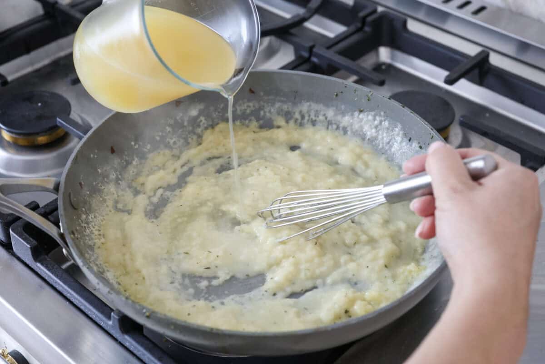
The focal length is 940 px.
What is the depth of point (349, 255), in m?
0.793
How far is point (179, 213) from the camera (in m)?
0.841
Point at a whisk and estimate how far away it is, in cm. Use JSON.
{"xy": [356, 200], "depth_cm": 75.0}
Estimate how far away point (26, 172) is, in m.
0.891
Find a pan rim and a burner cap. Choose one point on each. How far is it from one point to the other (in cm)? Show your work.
Pan rim: at (170, 321), depth ≈ 65.4 cm
Burner cap: at (428, 108), depth ≈ 90.6 cm
Gap across the image ≈ 27.7 cm
Depth gap = 90.6 − 65.4 = 25.2 cm
Straight-line distance = √(gap across the image² + depth gap²) = √(27.7² + 25.2²) = 37.4 cm
